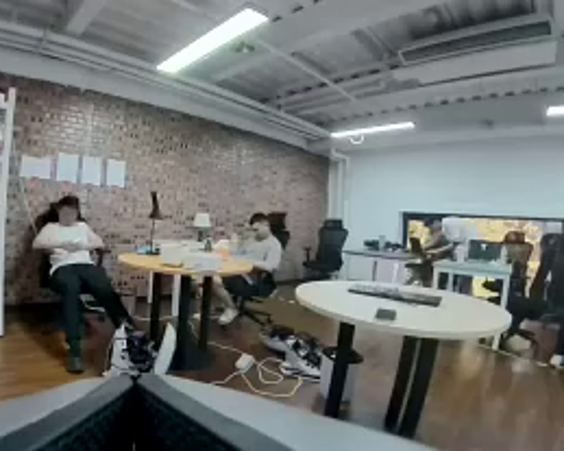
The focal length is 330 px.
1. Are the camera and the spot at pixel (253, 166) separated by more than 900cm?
No
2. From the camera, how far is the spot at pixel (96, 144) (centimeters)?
286.7cm
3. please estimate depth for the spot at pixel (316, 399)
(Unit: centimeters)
197.5cm
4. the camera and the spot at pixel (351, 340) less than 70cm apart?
No
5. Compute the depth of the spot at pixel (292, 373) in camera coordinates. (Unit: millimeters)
2288mm
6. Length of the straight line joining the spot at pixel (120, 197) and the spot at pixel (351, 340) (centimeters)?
262.1cm
